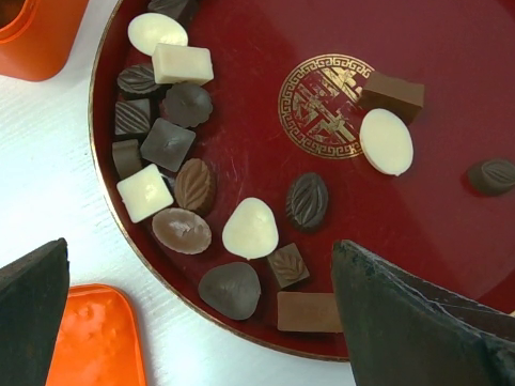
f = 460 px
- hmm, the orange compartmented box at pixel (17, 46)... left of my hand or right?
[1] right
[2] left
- 2
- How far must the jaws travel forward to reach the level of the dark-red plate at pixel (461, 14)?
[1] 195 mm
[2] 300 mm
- 1
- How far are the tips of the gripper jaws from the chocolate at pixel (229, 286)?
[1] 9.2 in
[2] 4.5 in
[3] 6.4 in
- 2
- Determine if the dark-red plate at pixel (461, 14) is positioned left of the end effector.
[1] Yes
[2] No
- 2
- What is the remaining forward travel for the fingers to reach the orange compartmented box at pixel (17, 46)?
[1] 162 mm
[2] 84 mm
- 1
